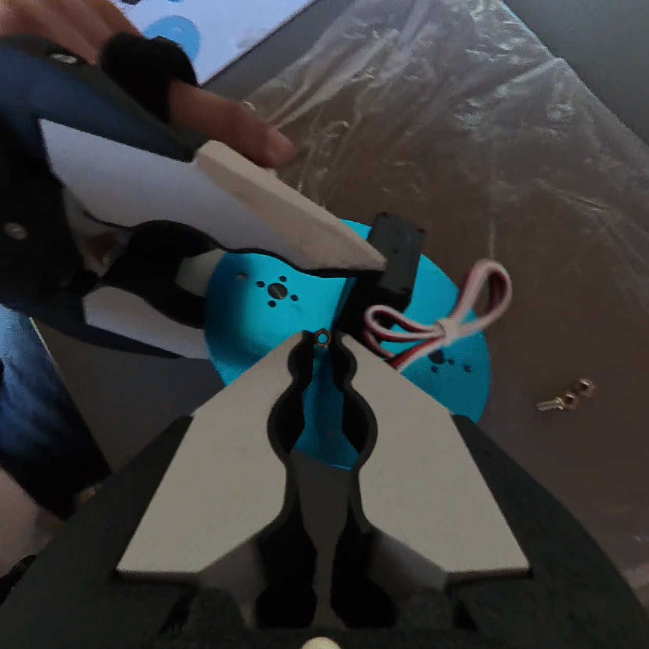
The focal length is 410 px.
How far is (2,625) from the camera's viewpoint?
5.2 cm

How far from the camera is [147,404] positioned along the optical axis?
0.697 ft

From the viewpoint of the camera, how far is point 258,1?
0.852 ft

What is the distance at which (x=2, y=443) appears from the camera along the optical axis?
1.120 ft

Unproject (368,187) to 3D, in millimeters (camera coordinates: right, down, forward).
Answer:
(23, -66, 221)

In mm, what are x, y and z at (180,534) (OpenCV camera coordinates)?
(-24, 36, 65)

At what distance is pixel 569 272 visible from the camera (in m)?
0.194

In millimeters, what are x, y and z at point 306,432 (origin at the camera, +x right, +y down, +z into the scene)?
(-6, 38, 135)

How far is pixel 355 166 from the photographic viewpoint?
8.88 inches

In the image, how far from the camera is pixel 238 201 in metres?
0.123

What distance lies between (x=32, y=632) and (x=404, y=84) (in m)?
0.256

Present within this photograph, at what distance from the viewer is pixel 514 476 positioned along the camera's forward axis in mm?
76

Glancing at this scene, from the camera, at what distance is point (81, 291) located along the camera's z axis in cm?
15.5

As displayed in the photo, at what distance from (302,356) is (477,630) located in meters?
0.081
